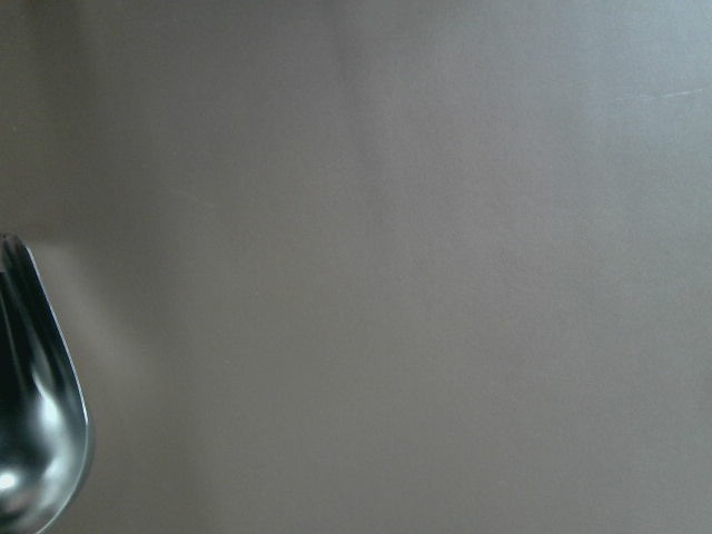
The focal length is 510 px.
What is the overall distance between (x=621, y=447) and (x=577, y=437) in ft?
0.10

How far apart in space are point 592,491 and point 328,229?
0.730 feet

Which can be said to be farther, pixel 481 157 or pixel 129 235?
pixel 481 157

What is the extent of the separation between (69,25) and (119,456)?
0.23 metres

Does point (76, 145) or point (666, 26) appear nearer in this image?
point (76, 145)

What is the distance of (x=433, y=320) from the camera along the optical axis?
0.956ft

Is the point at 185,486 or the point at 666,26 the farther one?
the point at 666,26

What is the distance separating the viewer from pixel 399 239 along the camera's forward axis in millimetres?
287

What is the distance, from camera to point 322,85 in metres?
0.28

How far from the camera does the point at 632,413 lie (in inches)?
12.18

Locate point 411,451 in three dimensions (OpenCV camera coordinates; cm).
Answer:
(3.1, 10.6, 29.4)

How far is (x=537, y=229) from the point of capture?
0.30 m

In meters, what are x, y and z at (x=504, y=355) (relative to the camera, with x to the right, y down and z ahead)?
(0.085, 0.052, 0.298)

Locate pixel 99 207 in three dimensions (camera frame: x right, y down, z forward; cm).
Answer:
(-13.3, -3.0, 26.6)

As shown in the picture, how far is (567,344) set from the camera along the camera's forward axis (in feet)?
0.99

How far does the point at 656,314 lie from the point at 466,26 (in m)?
0.20

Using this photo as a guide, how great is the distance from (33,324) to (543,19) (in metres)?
0.31

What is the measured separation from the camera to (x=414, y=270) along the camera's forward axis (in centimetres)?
28.9

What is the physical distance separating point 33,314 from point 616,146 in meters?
0.32

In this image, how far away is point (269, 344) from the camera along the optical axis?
0.921 feet

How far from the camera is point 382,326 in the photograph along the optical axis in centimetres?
28.8
